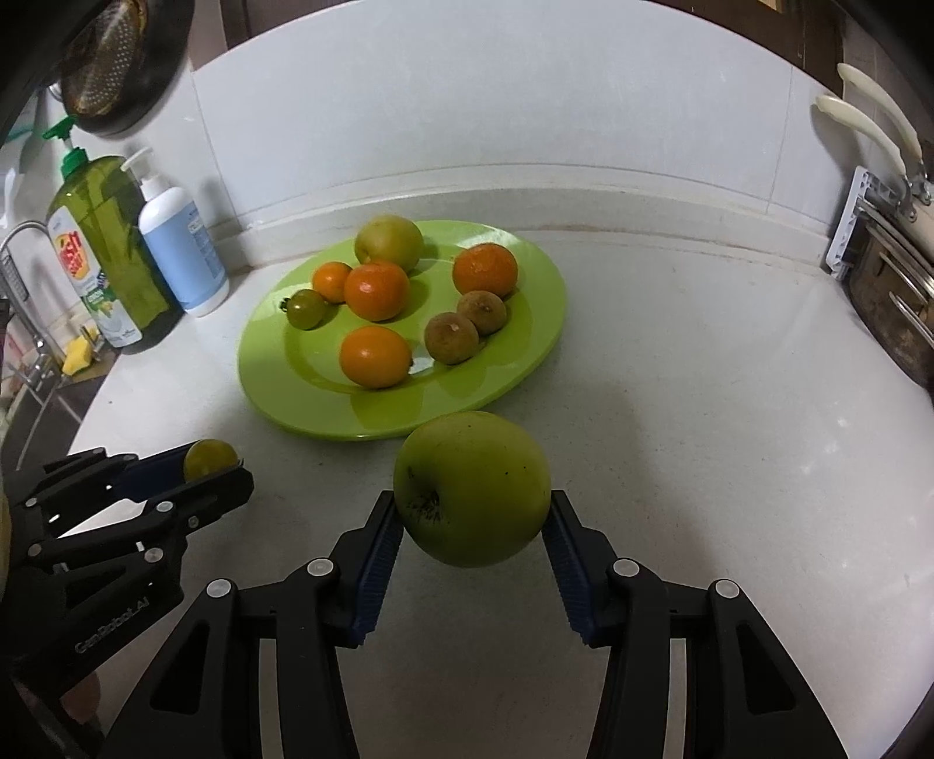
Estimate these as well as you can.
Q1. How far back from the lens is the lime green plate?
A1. 0.192 m

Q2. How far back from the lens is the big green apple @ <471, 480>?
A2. 0.092 m

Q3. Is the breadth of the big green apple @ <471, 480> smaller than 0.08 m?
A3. yes

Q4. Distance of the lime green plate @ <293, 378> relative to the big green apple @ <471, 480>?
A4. 0.148 m

